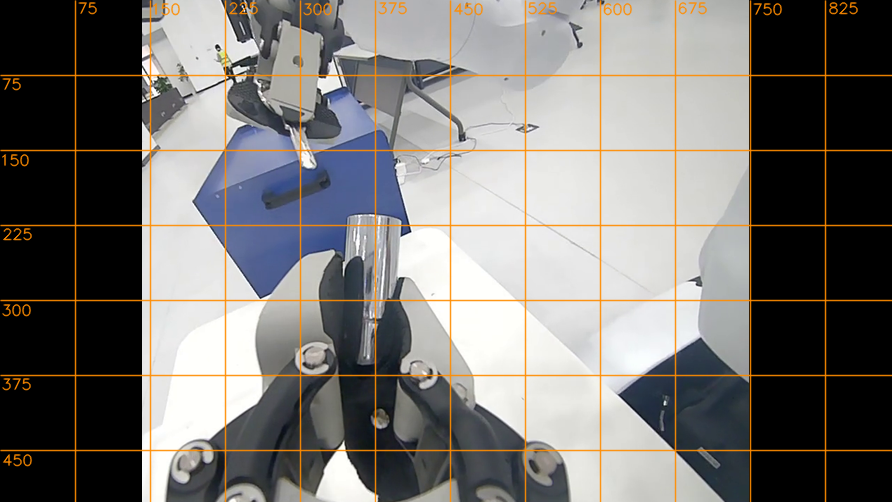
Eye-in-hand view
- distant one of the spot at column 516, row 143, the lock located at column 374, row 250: The spot at column 516, row 143.
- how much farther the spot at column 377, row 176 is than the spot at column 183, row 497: 0.65 meters.
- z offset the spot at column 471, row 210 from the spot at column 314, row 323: 1.89 meters.
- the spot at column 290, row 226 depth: 0.68 meters.
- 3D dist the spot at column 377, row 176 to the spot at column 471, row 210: 1.31 meters.
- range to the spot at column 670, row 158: 2.04 meters.
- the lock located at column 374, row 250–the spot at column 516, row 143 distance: 2.58 meters.
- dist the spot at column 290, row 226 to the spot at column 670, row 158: 2.07 meters.
